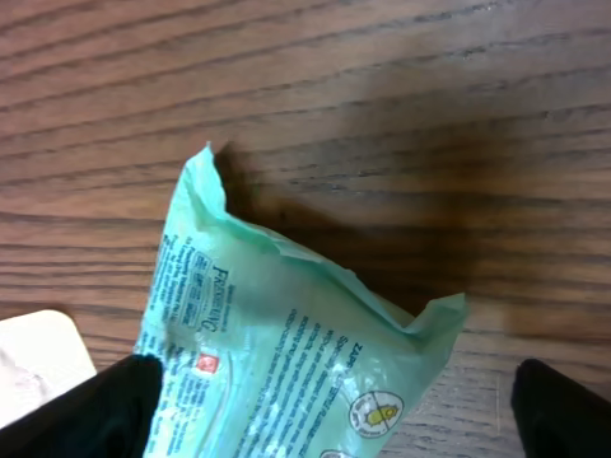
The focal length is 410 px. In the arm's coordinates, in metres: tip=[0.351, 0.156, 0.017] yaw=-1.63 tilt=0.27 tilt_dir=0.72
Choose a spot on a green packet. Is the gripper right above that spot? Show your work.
Green packet: at (303, 363)
Where the gripper would land: (336, 378)
Gap right in the picture ≈ -0.008 m
Gap up in the picture ≈ 0.004 m
Picture right, in the arm's axes = (cos(yaw), sin(yaw)) = (cos(-1.63), sin(-1.63)) = (-0.059, -0.998)
Picture up, in the arm's axes = (-sin(yaw), cos(yaw)) = (0.998, -0.059)
Move = gap right · picture right + gap up · picture up = -0.008 · (-0.059, -0.998) + 0.004 · (0.998, -0.059) = (0.004, 0.008) m
New position = tip + move = (0.351, 0.156) + (0.004, 0.008) = (0.355, 0.164) m
Distance to move = √(0.004² + 0.008²) = 0.009 m
Lined up (within 0.02 m)? 0.009 < 0.02, so yes
